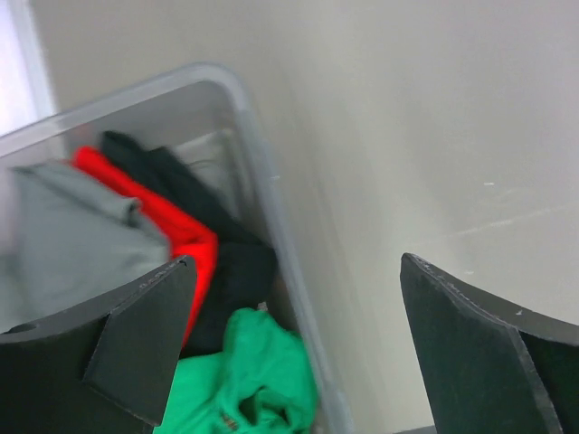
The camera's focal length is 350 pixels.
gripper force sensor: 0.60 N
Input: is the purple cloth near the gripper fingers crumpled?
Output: There's no purple cloth; the crumpled one near the fingers is green.
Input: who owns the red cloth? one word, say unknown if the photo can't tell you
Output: Unknown
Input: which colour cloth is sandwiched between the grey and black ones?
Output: The red cloth is between the grey and black ones.
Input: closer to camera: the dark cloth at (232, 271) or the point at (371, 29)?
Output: The dark cloth at (232, 271).
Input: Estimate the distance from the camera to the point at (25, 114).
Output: 43.8 centimeters.
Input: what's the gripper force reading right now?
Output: The gripper force sensor reads 0.60 N.
